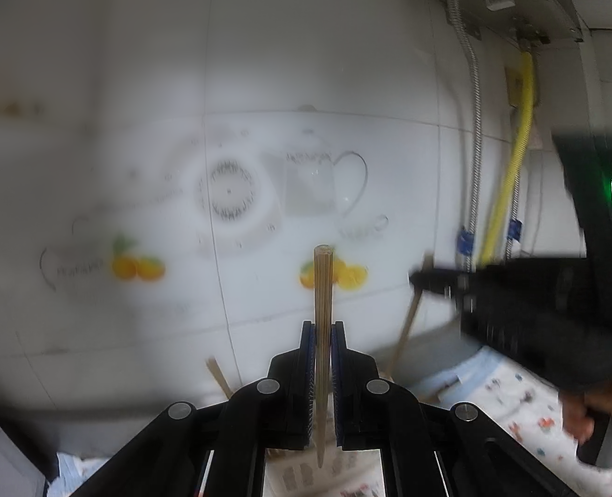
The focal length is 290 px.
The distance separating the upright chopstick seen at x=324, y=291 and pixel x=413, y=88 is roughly 37 cm.
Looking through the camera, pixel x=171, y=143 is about 26 cm away.
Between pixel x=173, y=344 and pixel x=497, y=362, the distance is 63 cm.
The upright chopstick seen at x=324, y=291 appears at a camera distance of 11 cm.
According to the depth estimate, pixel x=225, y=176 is 30 cm from the camera.
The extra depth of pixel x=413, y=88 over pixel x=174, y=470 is 30 cm.
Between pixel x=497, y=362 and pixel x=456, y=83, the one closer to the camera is pixel x=456, y=83.
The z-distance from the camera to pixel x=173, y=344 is 32 cm.
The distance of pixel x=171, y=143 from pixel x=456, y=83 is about 43 cm.
